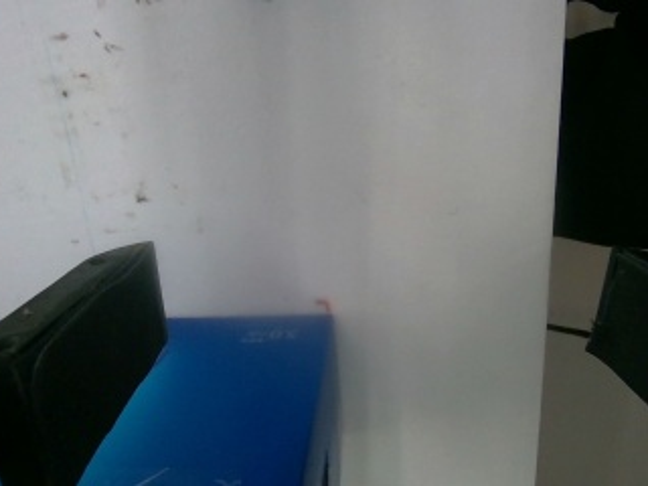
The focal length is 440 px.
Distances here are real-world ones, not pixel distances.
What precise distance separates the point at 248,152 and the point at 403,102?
0.098 m

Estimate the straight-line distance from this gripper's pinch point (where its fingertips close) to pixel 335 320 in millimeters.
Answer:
187

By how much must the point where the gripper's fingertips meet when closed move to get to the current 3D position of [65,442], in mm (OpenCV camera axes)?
(-50, 22, -49)

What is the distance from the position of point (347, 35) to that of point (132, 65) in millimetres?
128

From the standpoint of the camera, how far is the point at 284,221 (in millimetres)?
279

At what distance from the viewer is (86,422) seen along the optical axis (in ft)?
0.227

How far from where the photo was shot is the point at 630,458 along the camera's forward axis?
101.2 cm

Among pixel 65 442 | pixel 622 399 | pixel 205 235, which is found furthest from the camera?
pixel 622 399

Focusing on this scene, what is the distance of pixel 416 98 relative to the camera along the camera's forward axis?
0.829ft

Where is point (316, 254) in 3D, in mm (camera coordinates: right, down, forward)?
(-4, 7, 283)

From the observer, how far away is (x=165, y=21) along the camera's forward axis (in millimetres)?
253

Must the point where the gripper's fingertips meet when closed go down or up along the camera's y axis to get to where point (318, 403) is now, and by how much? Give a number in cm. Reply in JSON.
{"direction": "down", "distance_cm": 6.8}

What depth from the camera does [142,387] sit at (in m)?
0.221

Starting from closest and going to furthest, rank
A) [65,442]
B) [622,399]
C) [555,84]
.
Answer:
[65,442] → [555,84] → [622,399]

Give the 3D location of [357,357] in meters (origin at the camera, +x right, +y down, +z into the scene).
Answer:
(0.023, 0.078, 0.300)

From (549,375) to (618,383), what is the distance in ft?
0.507

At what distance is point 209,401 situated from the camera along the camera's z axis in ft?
0.682

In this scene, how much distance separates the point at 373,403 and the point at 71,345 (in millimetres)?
273

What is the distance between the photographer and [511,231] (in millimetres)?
269

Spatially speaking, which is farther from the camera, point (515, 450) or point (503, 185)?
point (515, 450)

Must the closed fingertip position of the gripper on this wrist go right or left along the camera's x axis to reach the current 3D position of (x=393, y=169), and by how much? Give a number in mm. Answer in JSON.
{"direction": "right", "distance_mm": 30}

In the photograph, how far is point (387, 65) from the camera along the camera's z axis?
9.82 inches

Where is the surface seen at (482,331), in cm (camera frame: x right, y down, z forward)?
(10.5, 5.8, 28.8)

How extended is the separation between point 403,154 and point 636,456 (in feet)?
3.804

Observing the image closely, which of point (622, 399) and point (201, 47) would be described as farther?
point (622, 399)

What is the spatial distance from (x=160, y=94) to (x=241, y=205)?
0.081m

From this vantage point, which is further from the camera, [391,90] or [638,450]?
[638,450]
